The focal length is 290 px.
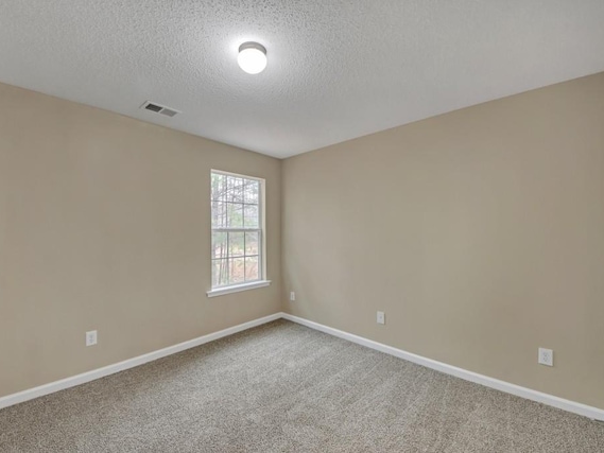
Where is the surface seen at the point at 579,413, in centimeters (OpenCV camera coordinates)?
(194, 131, 213)

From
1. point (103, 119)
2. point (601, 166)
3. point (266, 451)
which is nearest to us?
point (266, 451)

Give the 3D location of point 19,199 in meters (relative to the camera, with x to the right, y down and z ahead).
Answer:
(-2.19, -0.20, 2.15)

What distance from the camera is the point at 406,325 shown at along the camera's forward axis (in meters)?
3.02

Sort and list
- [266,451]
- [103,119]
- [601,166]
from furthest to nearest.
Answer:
[103,119] > [601,166] > [266,451]

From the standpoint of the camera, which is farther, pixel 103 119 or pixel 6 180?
pixel 103 119

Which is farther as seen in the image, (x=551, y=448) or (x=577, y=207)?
(x=577, y=207)

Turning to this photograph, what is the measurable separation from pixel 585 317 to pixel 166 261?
11.7ft

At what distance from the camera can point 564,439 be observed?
74.4 inches

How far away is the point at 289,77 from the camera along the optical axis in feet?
6.91

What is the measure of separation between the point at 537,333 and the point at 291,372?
2015mm

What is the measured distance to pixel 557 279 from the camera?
2.23m

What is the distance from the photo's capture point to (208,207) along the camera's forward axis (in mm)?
3420

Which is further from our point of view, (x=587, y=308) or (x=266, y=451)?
(x=587, y=308)

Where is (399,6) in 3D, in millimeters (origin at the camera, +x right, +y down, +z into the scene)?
(483, -1096, 1472)

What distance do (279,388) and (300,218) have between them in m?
2.22

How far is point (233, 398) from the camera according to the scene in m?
2.27

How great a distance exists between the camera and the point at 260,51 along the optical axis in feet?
5.68

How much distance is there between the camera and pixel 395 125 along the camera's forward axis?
3.07 m

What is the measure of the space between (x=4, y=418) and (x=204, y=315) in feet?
5.67

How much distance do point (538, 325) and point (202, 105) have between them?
3253 mm

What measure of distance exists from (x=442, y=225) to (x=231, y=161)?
252cm

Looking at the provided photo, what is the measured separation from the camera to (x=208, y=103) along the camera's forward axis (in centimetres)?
249
